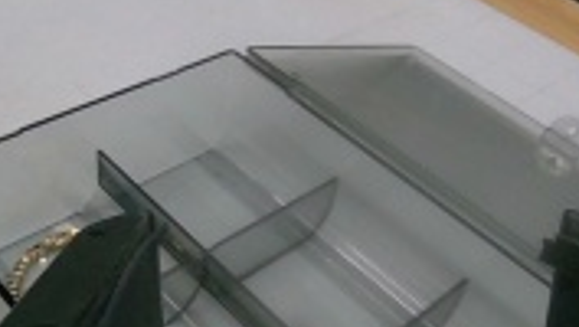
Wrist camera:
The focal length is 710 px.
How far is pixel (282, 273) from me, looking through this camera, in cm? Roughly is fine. 25 cm
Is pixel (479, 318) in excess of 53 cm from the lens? No
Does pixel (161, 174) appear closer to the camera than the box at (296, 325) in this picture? No
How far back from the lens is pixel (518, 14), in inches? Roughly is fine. 18 in
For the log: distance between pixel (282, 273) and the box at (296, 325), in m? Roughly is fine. 0.02 m
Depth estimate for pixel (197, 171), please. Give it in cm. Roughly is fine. 28 cm
